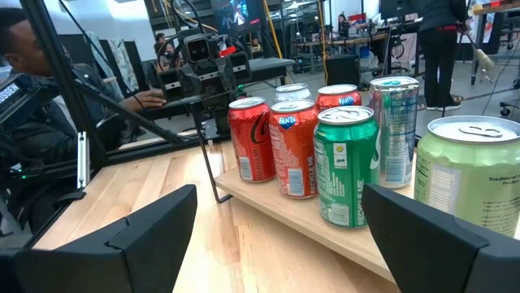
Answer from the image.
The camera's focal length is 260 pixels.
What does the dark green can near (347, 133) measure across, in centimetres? 6.3
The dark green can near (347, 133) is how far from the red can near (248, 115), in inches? 6.3
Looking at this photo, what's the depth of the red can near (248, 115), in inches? 14.5
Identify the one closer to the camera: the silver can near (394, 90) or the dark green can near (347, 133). dark green can
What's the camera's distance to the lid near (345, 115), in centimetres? 25.9
